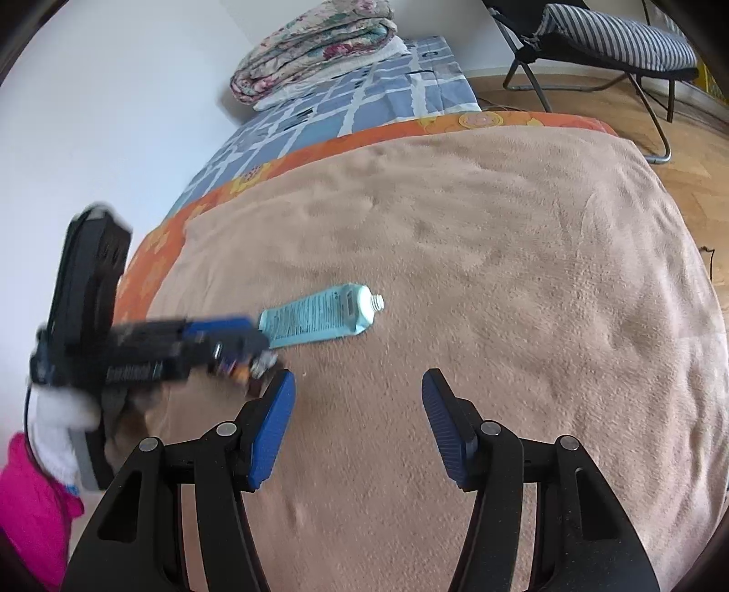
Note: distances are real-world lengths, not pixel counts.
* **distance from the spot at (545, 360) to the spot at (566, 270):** 62 mm
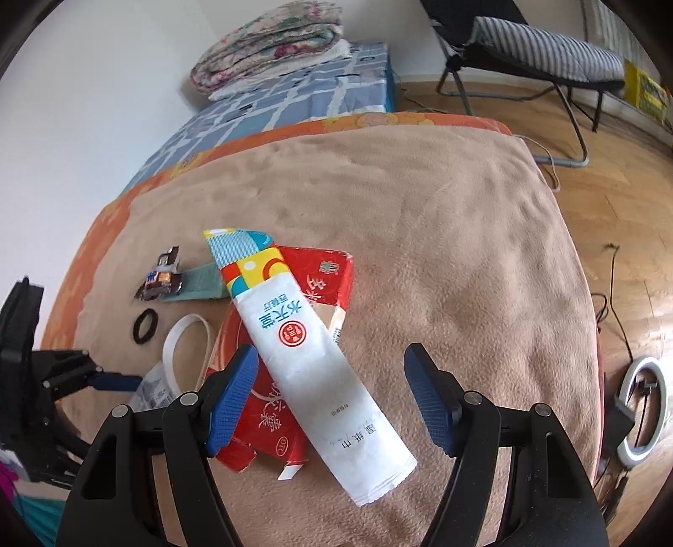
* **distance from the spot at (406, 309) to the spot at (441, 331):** 27 mm
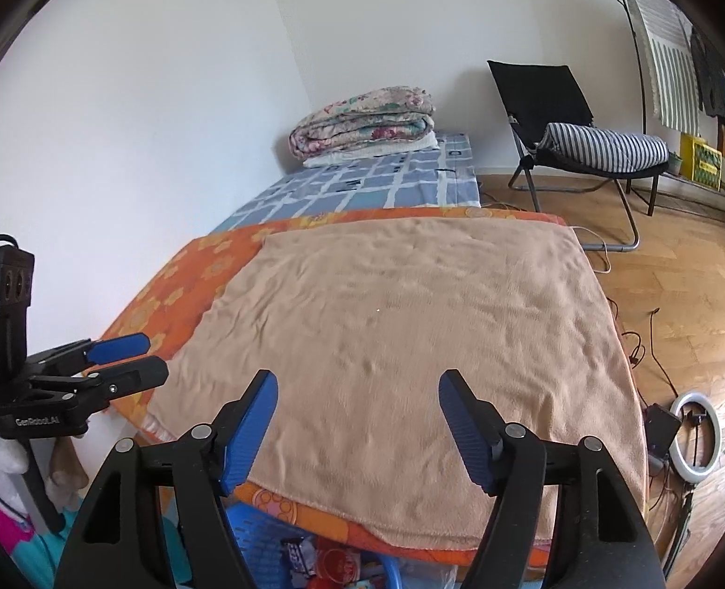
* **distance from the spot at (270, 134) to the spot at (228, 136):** 315 mm
